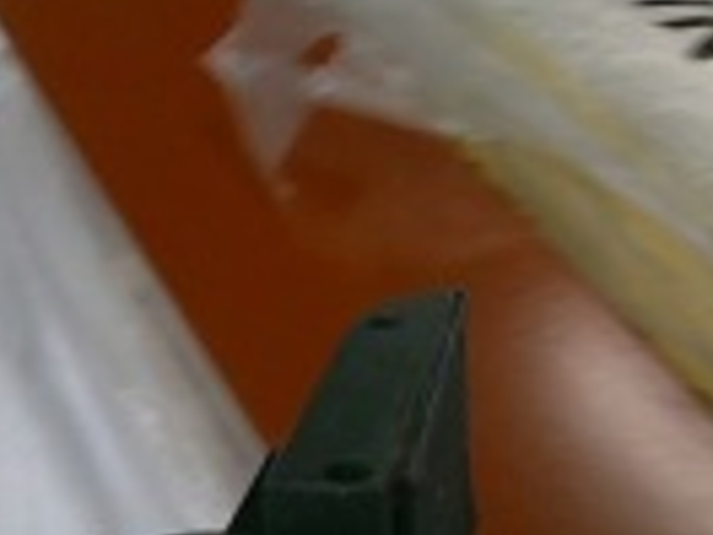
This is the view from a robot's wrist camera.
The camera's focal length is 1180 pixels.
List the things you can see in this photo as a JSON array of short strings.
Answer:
["dark gripper finger", "orange-brown surface", "clear plastic wrapping", "white item with black marks and a yellowish edge", "whitish material on the left"]
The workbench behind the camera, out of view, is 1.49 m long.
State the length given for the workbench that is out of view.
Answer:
1.49 m
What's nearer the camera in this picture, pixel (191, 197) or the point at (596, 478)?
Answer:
The point at (596, 478).
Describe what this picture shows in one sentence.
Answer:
A blurry close-up shows a dark gripper finger over an orange-brown surface, with a pale item in clear plastic at the upper right and whitish material on the left.
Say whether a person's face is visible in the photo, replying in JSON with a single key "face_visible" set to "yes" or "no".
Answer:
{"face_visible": "no"}
